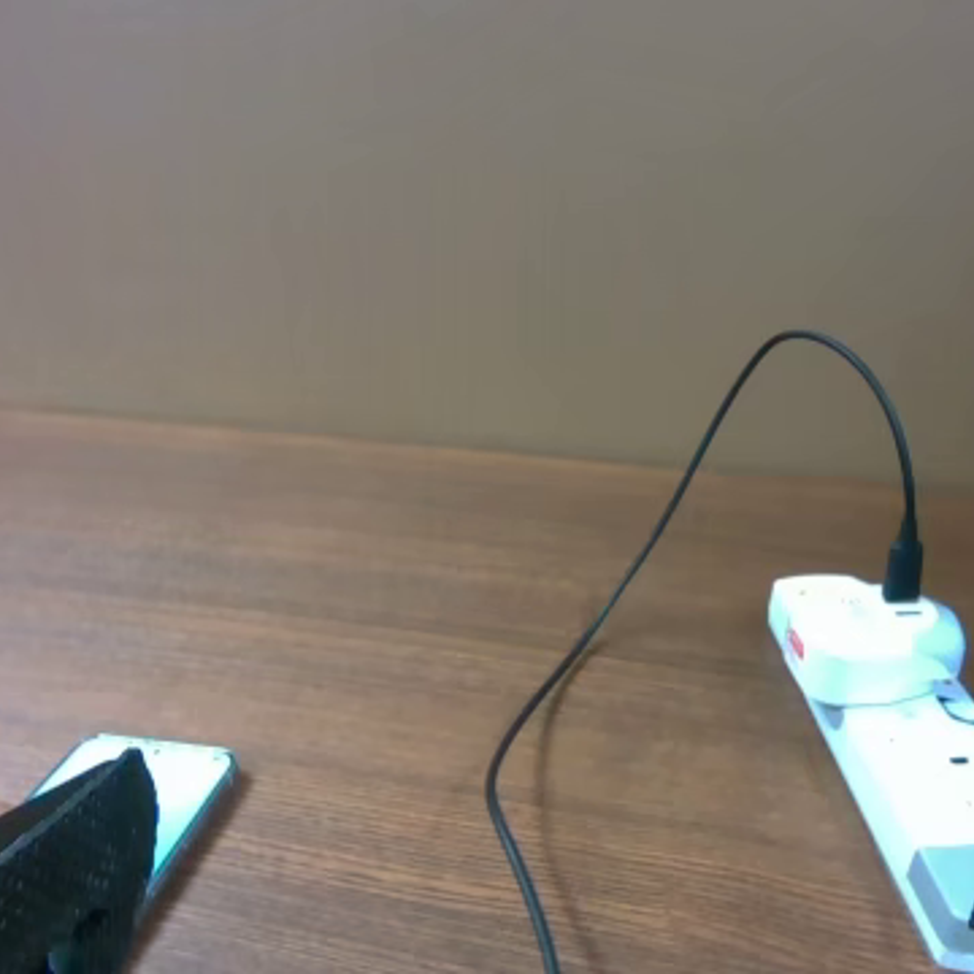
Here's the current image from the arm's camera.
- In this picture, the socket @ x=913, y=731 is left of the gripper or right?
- right
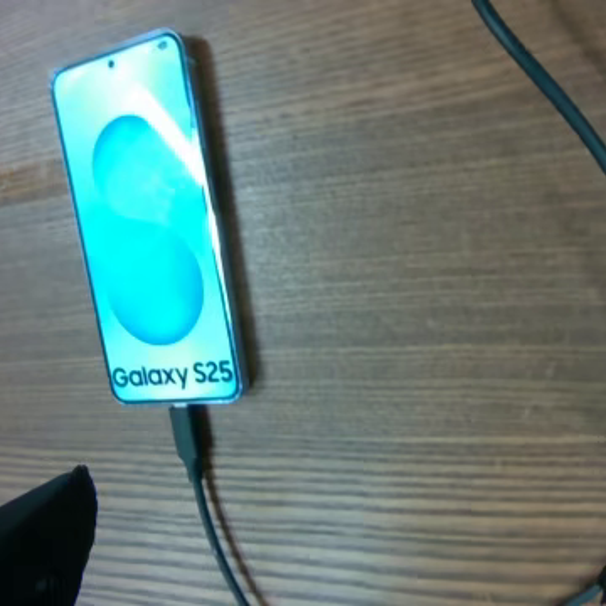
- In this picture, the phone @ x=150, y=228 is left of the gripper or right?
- left
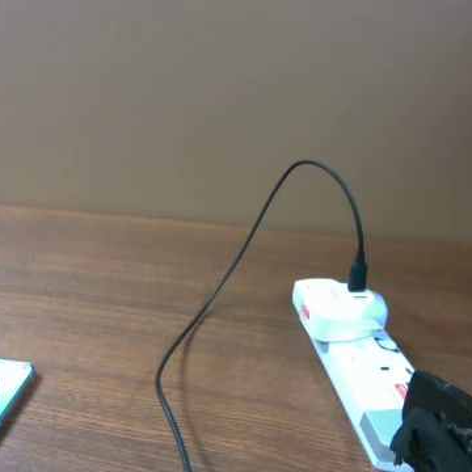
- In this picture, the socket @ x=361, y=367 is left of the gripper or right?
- right
